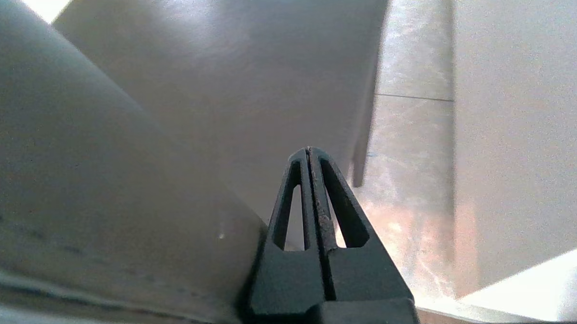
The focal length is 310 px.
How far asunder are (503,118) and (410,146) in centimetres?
37.1

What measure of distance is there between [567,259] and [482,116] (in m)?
0.362

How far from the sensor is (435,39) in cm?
107.4

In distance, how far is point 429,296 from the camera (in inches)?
26.01

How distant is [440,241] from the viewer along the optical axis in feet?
2.352

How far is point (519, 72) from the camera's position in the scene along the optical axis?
0.469 metres

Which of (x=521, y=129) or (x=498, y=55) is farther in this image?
(x=498, y=55)

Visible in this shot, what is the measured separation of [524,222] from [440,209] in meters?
0.392

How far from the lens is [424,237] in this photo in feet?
2.391

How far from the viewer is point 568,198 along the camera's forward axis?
0.307m

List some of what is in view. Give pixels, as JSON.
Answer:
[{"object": "seat", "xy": [238, 65]}]

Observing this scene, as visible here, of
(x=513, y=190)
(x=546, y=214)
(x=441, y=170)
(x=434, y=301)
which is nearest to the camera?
(x=546, y=214)

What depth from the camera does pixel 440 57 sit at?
102.9cm

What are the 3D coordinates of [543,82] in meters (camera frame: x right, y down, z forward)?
(0.323, -0.100, 0.392)

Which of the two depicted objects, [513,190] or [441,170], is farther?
[441,170]

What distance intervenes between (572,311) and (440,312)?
217 mm

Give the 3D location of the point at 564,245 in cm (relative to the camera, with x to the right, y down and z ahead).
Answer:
(27.0, 8.1, 30.1)

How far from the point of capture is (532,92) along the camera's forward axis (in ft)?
1.366
